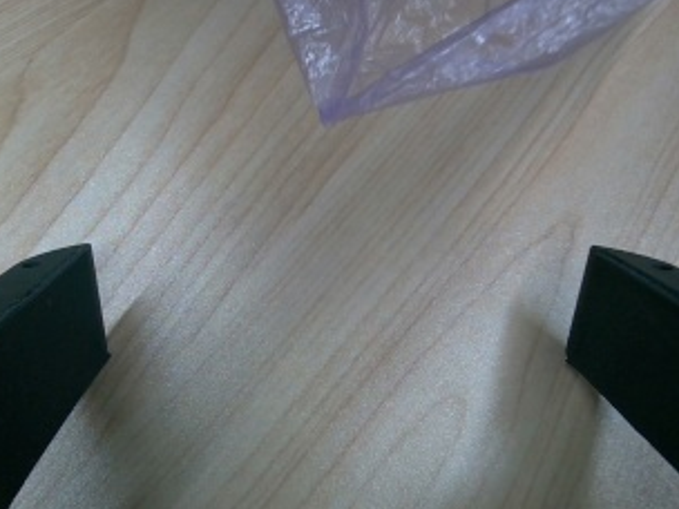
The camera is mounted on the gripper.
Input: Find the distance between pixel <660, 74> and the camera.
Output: Around 13.5 centimeters.
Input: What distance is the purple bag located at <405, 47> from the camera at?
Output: Around 13.2 centimeters.
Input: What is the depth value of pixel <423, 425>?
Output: Around 9.1 centimeters.
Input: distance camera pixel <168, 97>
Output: Around 11.8 centimeters.
